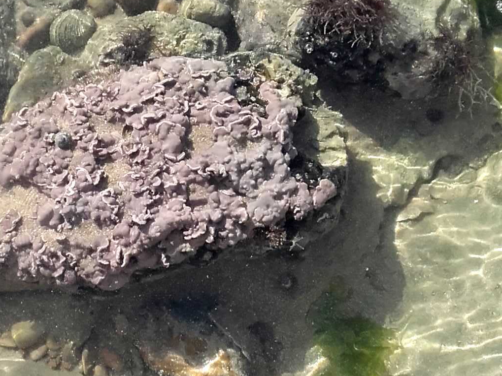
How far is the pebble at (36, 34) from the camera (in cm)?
111.1
